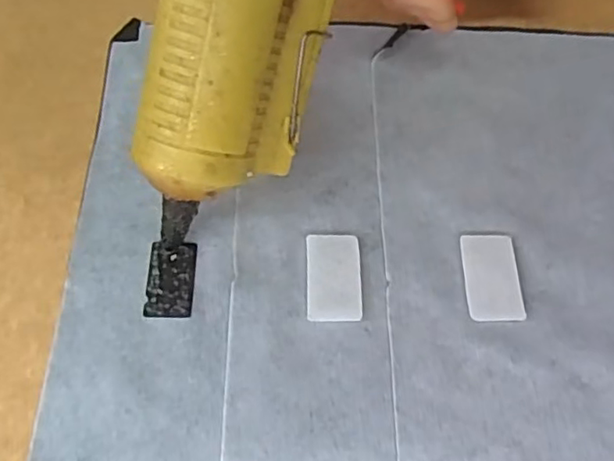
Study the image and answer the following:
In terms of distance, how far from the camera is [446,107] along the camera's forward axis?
25.1 centimetres

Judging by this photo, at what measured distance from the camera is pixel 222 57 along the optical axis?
0.173 metres

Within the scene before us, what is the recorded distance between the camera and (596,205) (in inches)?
8.98

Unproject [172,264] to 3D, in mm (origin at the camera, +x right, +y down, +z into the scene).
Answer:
(-47, 12, 211)

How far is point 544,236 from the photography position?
220mm

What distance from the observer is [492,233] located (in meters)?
0.221

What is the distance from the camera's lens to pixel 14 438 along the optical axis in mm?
183

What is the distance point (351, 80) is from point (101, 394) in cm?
15.9

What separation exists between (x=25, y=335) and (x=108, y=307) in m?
0.028

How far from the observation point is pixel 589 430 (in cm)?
18.8

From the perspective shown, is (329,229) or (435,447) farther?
(329,229)

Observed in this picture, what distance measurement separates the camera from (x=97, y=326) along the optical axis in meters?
0.200

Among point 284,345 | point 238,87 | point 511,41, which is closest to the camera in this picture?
point 238,87

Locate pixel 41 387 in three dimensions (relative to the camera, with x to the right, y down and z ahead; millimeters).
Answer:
(-85, 50, 191)

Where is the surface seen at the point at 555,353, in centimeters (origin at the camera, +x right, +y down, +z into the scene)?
(8.3, 4.1, 20.0)

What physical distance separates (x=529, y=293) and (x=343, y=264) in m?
0.066

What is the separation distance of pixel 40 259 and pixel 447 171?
0.510 ft

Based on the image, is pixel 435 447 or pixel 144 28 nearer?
pixel 435 447

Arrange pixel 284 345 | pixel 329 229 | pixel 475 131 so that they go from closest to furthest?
pixel 284 345
pixel 329 229
pixel 475 131

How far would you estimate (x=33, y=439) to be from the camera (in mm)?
182

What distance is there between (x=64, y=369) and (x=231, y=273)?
0.062m

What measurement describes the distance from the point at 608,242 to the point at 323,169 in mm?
109
